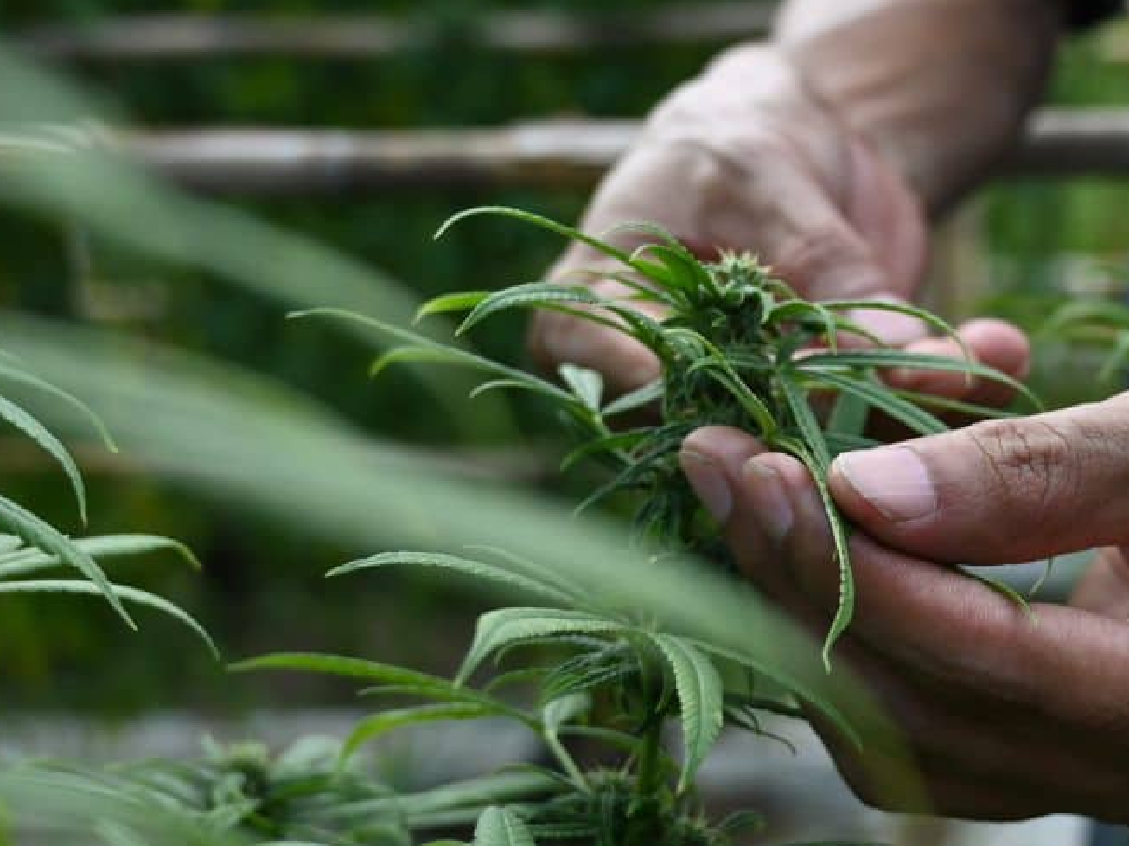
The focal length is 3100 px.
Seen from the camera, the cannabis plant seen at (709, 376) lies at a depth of 578 mm.
